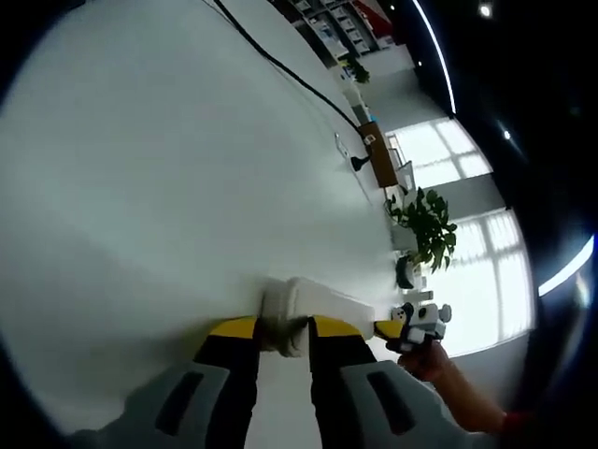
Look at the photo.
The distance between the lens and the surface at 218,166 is 0.132 m.
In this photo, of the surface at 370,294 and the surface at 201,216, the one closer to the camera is the surface at 201,216.
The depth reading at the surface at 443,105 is 2.640 m.
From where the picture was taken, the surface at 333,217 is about 0.281 m away.
